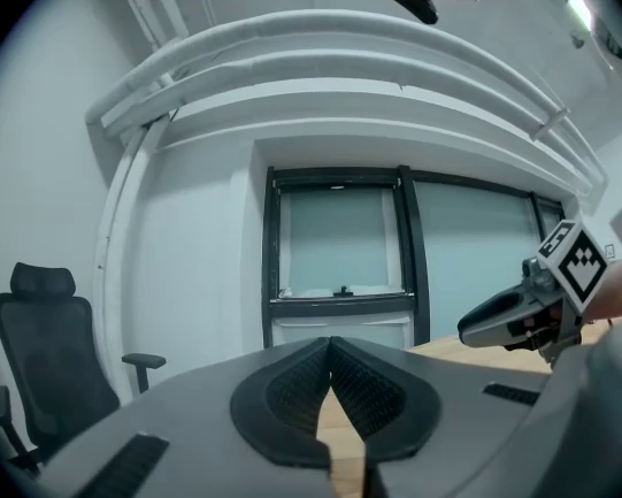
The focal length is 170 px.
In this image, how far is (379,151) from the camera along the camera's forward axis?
3.100 ft

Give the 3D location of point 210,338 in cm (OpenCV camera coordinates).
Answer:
(-47.7, 41.1, 70.6)

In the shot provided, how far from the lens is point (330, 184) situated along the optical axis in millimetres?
1088

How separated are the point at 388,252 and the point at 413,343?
0.602m

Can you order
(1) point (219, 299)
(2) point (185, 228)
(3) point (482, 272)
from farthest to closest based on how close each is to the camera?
(3) point (482, 272) → (2) point (185, 228) → (1) point (219, 299)

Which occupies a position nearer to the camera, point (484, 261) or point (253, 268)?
point (253, 268)

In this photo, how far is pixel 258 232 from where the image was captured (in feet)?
3.139

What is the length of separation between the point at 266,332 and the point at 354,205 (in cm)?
96.8

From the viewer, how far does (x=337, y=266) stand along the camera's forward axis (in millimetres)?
1058

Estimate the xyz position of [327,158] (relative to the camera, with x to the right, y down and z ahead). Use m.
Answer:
(0.094, -0.585, 1.046)

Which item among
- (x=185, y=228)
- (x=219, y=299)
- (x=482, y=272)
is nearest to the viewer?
(x=219, y=299)

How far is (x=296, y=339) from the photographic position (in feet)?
3.181

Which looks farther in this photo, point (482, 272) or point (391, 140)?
point (482, 272)

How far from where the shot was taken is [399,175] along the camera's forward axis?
105.2 cm

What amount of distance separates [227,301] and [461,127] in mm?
1762

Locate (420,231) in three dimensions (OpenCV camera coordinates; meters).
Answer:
(0.671, -0.114, 0.949)

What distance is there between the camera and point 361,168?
1.107 meters

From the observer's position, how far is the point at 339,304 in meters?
0.931

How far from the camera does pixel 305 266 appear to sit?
3.526ft

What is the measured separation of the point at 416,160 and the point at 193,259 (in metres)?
1.456

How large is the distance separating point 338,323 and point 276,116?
4.282 feet

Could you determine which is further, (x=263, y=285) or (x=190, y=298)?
(x=263, y=285)

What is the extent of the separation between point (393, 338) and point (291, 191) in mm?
1154
